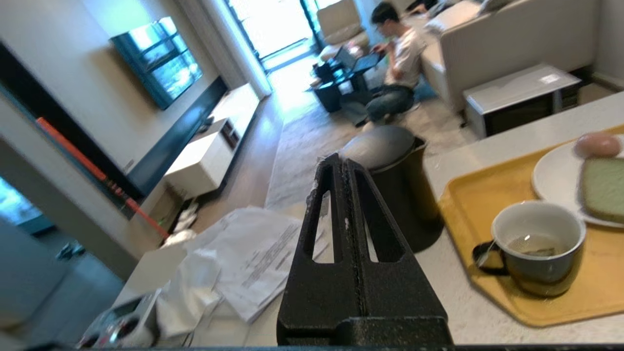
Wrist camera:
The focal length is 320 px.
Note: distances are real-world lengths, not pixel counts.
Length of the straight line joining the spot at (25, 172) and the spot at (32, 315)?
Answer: The straight-line distance between the spot at (25, 172) and the spot at (32, 315) is 1.70 meters.
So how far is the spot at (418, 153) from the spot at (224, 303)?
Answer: As the crow flies, the spot at (418, 153) to the spot at (224, 303) is 0.46 meters.
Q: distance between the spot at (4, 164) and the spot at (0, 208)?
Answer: The distance from the spot at (4, 164) to the spot at (0, 208) is 1.84 meters.
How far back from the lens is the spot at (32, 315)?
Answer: The camera sees the spot at (32, 315) at a depth of 2.75 meters.
